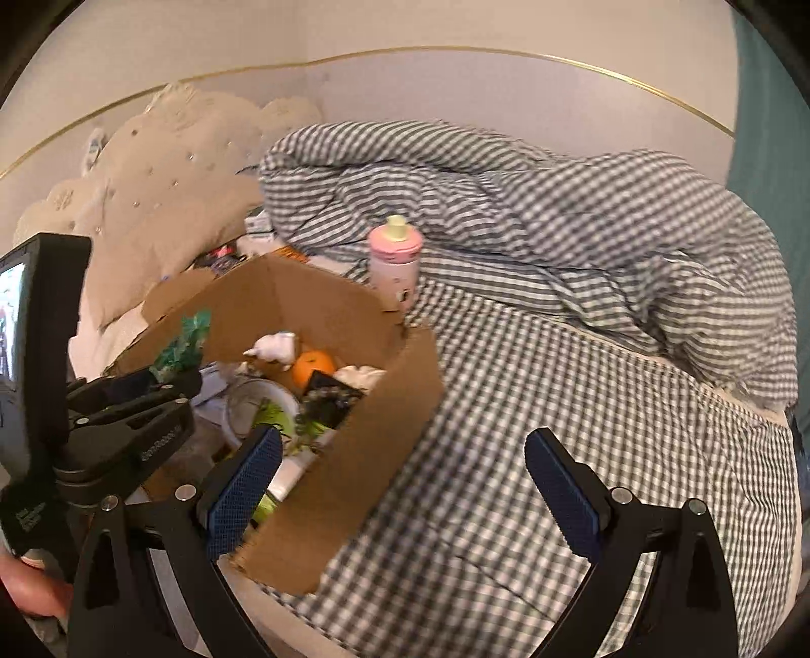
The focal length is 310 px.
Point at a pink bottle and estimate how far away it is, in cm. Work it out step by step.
Location: (395, 245)
Edges: (369, 259), (418, 265)
Apparent size = √((418 − 369)² + (265 − 259)²) = 49 px
Real size ≈ 7.6 cm
Depth = focal length × real size / apparent size = 310 × 7.6 / 49 = 48.1 cm
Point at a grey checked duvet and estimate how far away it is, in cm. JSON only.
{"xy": [628, 247], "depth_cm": 37.4}
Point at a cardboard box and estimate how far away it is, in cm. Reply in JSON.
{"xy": [271, 293], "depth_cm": 41.0}
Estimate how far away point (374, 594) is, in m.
0.218
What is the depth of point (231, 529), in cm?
6.8
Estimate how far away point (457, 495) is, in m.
0.299
